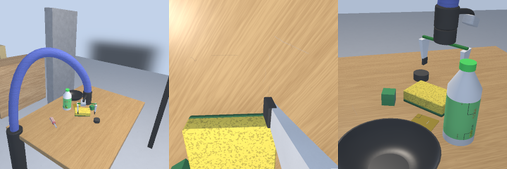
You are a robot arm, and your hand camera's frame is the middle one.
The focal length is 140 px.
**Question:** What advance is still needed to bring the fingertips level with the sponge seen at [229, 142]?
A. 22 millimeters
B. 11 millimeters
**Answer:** A. 22 millimeters

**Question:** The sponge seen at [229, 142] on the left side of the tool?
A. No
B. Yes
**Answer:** A. No

